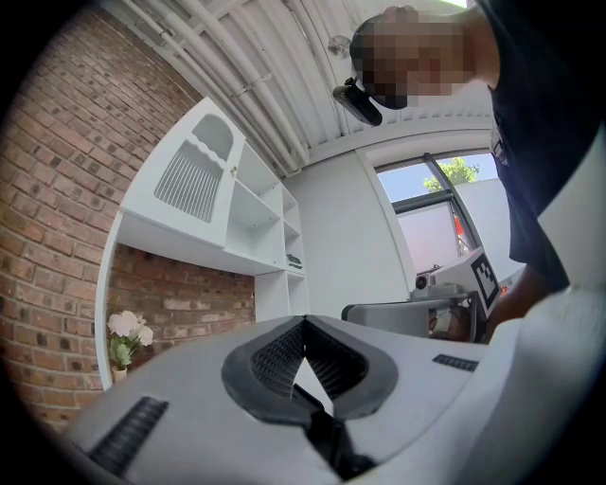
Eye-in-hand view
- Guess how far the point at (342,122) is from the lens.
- 1524 millimeters
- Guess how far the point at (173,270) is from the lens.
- 490 millimeters
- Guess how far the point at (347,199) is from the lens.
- 1512 millimeters
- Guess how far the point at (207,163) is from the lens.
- 425 millimeters
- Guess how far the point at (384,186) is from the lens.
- 1722 millimeters
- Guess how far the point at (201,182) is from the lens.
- 391 millimeters
